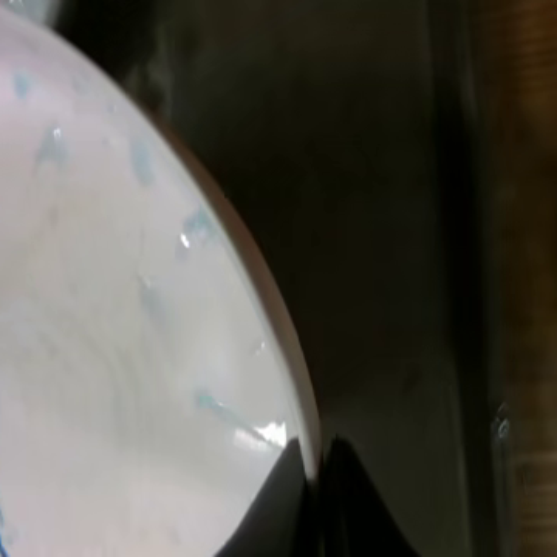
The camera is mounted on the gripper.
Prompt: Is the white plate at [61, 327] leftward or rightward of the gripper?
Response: left

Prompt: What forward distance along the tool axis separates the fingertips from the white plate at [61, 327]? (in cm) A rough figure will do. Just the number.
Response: 4

